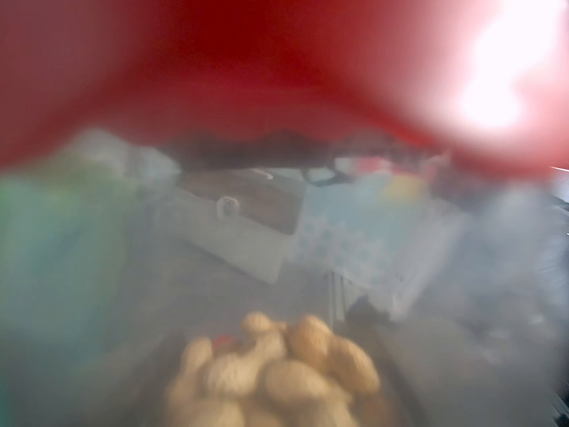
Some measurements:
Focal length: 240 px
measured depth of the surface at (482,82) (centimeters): 11.7
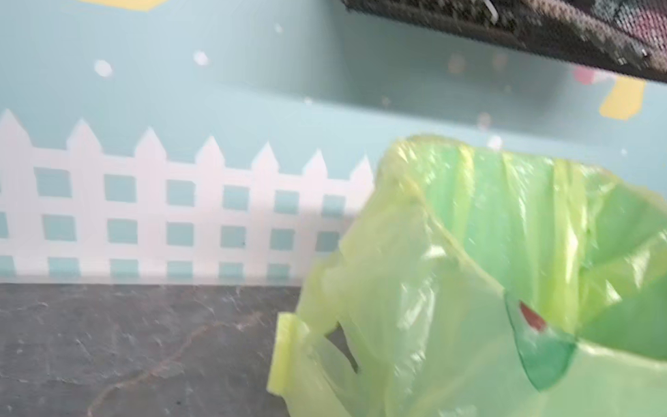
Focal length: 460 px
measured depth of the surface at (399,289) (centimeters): 19.9
